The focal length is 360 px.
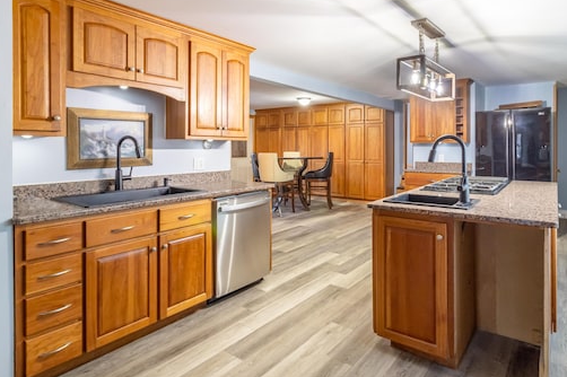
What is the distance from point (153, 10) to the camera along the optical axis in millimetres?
2585

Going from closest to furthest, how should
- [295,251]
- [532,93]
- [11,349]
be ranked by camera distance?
[11,349], [295,251], [532,93]

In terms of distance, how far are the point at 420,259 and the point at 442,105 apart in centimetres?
392

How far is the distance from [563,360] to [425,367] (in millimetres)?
821

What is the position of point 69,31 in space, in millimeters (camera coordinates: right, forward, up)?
(-1322, 2298, 983)

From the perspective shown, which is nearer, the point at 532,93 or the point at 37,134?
the point at 37,134

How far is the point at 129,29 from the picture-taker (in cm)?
258

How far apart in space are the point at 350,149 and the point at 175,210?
5993 millimetres

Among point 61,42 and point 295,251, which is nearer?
point 61,42

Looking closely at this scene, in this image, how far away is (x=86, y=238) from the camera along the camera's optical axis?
2.12m

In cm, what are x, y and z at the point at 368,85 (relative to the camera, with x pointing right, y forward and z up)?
(133, 541, 160)

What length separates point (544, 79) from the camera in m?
4.92

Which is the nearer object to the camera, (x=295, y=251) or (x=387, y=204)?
(x=387, y=204)

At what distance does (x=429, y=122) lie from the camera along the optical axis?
5.31m

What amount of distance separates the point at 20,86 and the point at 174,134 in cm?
113

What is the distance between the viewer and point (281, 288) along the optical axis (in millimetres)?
3224

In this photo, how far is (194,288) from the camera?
2736mm

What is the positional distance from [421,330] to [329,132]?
658 cm

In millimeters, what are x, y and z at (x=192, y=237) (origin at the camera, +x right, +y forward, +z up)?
(-647, 2683, -350)

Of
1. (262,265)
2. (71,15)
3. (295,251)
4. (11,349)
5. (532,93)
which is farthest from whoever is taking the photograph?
(532,93)

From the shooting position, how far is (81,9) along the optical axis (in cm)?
234

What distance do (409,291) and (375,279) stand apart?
0.70 feet

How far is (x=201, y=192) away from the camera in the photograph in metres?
2.75
